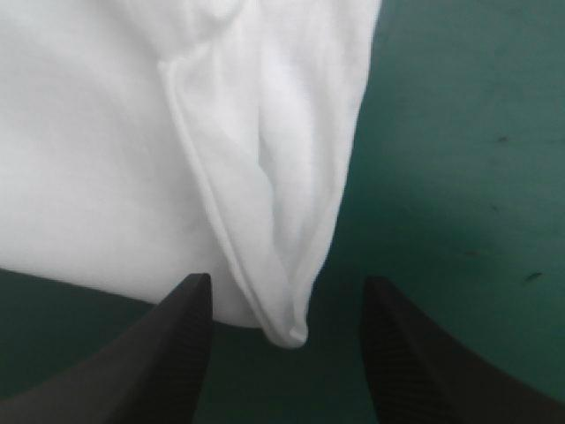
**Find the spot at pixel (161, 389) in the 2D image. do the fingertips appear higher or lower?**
higher

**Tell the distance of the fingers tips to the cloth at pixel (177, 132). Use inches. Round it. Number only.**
2

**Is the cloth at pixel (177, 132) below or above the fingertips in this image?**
above

